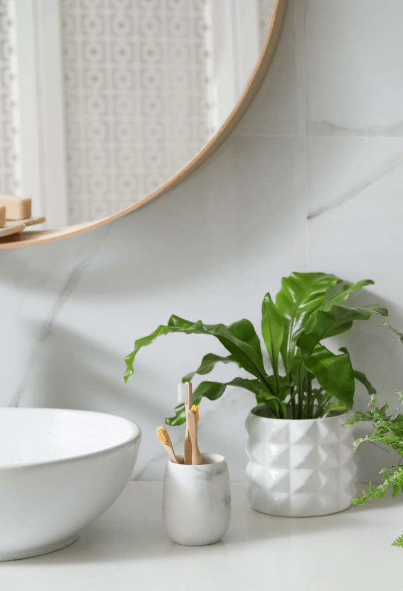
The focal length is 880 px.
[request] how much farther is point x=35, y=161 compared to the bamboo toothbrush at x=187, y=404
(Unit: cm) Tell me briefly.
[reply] Depth difference is 17.2 centimetres.
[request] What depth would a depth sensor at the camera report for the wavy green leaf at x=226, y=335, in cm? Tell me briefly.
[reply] Roughly 111.2 centimetres from the viewpoint.
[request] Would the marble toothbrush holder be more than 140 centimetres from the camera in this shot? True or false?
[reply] false
